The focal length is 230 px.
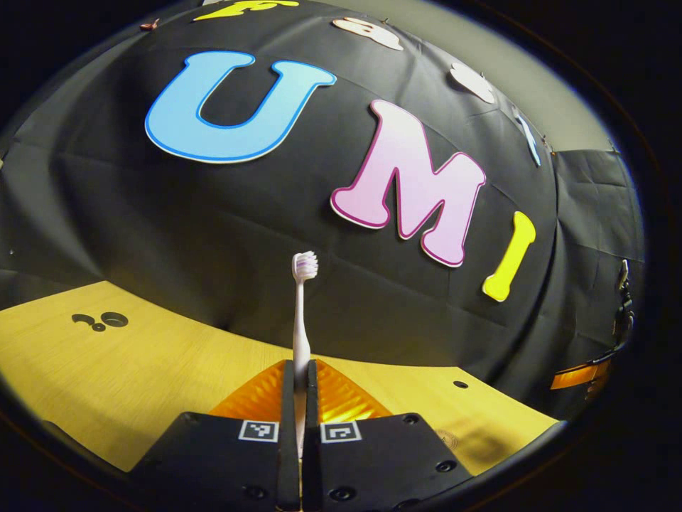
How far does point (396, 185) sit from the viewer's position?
0.38 meters

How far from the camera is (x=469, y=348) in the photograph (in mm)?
585

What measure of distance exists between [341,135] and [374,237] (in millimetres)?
206

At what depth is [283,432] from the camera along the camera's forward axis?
0.193 ft

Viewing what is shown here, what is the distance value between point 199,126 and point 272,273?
302mm

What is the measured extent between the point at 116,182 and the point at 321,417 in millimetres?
450

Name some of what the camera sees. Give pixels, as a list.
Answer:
- slim white toothbrush (302, 313)

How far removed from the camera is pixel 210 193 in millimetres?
287

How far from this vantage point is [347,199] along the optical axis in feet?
1.16

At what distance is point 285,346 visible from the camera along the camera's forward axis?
0.41 meters

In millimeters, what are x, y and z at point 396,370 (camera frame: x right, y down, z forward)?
(145, 305, 472)

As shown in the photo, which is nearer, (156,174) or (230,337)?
(156,174)

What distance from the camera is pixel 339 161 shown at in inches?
13.40

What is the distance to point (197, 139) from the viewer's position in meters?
0.25

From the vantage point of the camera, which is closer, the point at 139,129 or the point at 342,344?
the point at 139,129

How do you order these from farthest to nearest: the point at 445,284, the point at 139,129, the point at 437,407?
1. the point at 445,284
2. the point at 437,407
3. the point at 139,129

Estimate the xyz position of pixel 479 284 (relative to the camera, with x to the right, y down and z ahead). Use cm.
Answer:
(36.2, 8.0, 50.8)
